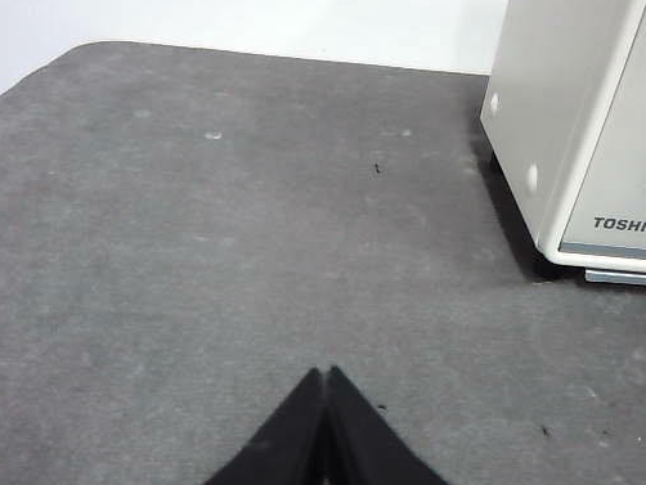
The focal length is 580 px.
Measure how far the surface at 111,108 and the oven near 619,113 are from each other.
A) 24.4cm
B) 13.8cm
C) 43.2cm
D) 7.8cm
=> C)
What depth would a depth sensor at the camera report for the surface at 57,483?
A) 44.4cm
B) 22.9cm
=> B)
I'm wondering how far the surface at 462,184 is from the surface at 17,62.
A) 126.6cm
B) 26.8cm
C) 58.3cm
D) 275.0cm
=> C)
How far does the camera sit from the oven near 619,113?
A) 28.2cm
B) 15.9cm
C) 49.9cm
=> A)
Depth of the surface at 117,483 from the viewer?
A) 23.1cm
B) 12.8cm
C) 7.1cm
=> A)
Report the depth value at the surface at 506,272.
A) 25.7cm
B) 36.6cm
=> B)
